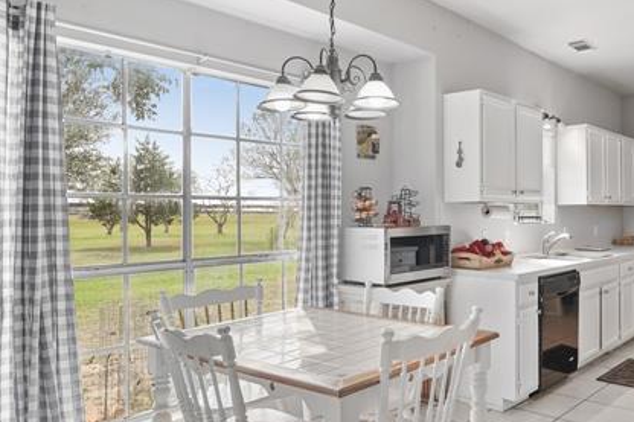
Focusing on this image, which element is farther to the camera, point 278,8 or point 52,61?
point 278,8

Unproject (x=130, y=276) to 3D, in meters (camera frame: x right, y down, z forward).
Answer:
(-0.87, 0.33, 3.32)

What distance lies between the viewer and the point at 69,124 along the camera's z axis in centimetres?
317

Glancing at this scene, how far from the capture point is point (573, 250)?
18.4 feet

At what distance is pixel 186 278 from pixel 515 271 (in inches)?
81.6

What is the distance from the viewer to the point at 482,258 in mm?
4095

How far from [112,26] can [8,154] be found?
83 cm

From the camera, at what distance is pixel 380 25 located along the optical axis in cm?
374

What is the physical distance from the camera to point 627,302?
494 centimetres

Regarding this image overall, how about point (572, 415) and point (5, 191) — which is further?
point (572, 415)

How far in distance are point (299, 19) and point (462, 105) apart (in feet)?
4.39

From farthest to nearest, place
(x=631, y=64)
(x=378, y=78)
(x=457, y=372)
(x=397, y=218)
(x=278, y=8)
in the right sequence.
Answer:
(x=631, y=64) → (x=397, y=218) → (x=278, y=8) → (x=378, y=78) → (x=457, y=372)

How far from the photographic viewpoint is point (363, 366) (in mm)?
2223

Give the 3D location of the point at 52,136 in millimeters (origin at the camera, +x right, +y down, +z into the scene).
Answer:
(-1064, -326, 2868)

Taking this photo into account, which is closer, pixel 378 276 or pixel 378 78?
pixel 378 78

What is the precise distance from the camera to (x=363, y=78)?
405 centimetres

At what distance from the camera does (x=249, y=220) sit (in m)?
3.75

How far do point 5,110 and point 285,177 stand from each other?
1.58 m

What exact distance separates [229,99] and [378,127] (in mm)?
1179

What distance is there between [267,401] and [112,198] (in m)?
1.30

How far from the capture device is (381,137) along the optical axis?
4.37 metres

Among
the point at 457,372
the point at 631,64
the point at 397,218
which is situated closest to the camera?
the point at 457,372

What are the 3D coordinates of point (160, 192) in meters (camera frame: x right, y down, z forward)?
(-0.76, -0.10, 3.42)
